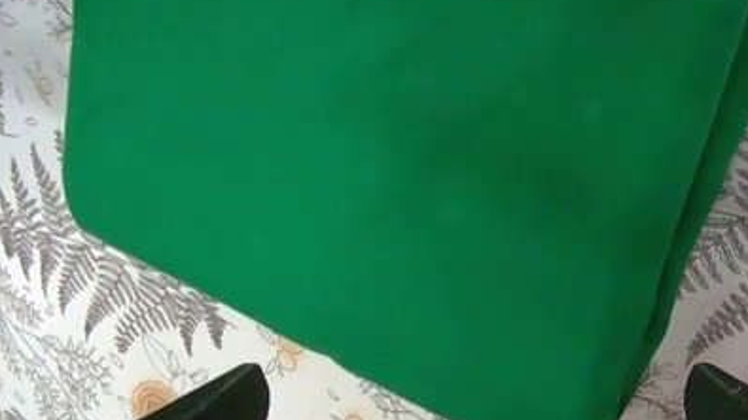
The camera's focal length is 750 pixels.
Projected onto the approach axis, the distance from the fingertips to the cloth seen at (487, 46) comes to 103 mm.
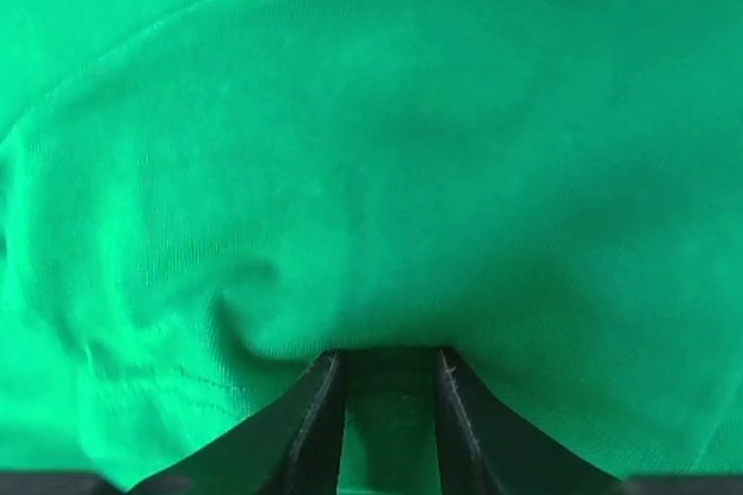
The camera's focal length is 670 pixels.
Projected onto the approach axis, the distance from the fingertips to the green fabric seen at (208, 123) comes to 33 mm.
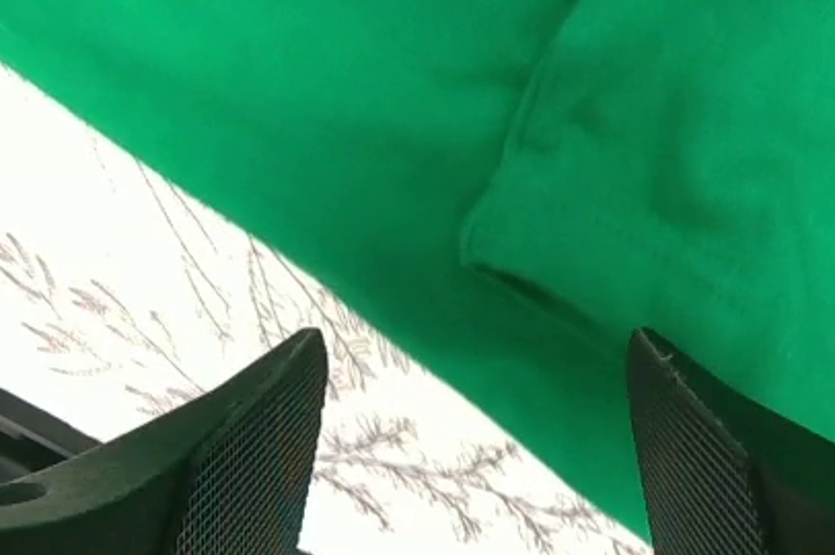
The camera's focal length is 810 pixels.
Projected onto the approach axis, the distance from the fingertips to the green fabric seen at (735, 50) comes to 42 mm.
